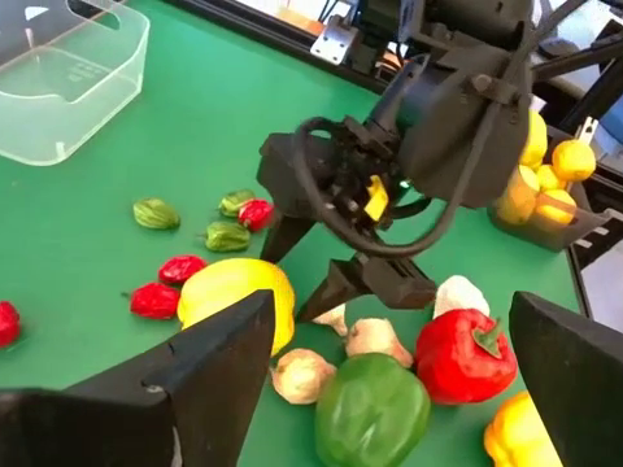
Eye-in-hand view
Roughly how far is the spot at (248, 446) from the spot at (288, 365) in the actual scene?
6.2 cm.
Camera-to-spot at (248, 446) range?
30.4 cm.
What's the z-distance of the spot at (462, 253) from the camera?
50.1 cm.
